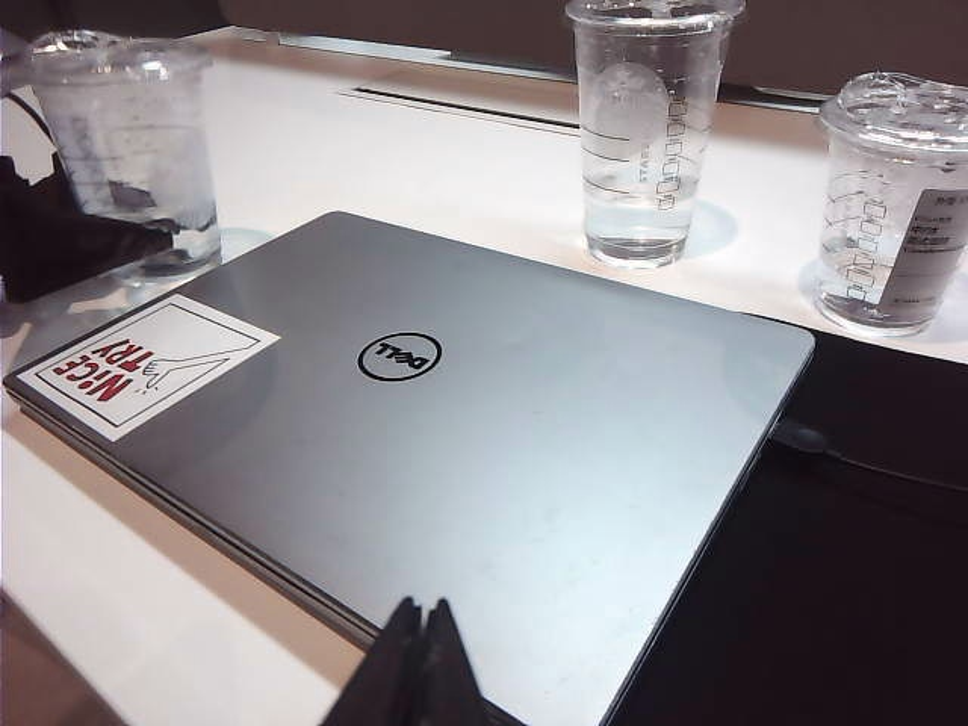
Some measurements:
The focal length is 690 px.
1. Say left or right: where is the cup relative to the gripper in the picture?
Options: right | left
right
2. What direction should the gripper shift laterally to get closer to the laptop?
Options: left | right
left
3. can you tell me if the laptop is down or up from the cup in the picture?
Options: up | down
down
